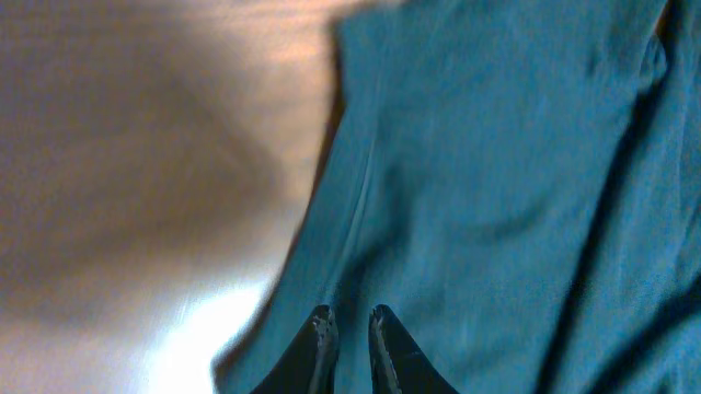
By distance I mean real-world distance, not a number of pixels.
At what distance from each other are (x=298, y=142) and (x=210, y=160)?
34 mm

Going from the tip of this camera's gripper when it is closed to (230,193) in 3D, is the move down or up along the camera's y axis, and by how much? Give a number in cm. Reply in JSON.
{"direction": "up", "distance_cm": 3.5}

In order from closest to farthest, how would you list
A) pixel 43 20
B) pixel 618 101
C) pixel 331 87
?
pixel 43 20 → pixel 331 87 → pixel 618 101

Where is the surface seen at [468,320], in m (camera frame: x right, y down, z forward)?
(0.059, 0.063, 0.181)

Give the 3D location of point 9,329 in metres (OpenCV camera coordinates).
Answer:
(-0.104, 0.040, 0.107)

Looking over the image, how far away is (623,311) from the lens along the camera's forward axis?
0.763 feet

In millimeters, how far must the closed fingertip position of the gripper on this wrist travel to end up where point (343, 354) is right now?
66

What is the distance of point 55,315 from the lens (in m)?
0.111

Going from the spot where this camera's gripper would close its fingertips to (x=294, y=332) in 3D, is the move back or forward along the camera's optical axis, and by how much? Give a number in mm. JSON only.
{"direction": "forward", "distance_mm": 48}

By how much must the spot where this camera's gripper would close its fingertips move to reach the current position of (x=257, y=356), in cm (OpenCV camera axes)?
(-3.6, 2.8, 4.2)

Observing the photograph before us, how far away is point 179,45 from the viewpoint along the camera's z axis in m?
0.126

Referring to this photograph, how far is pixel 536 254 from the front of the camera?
20.2cm

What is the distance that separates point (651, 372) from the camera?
0.232 meters

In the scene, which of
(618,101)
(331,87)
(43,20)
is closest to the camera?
(43,20)

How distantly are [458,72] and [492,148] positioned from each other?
4.3 centimetres

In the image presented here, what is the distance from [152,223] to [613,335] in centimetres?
27.3

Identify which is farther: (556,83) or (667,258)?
(667,258)

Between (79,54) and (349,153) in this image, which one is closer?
(79,54)

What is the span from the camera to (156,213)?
0.123 meters

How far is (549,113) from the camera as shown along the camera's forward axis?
20.8cm

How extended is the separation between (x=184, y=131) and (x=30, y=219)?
0.053m

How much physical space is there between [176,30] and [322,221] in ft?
0.292

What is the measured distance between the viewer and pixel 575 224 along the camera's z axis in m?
0.217

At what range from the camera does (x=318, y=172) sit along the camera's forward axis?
0.486ft

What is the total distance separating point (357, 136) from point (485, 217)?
8.3cm

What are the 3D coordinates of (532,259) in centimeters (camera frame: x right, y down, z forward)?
(10.2, 3.6, 20.1)

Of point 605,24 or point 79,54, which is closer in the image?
point 79,54
